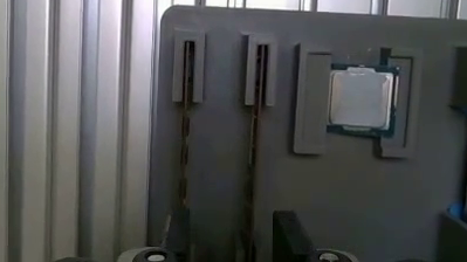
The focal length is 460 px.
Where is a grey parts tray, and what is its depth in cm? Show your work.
Location: (368, 195)
Endpoints: (151, 158), (464, 175)
Size in pixels = √((464 − 151)² + (175 − 158)²) = 313 px
True size ≈ 17.3 cm
Depth = focal length × true size / size in pixels = 460 × 17.3 / 313 = 25.4 cm
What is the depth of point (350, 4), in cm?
25.1
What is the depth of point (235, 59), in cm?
24.5
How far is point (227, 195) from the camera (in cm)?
25.3
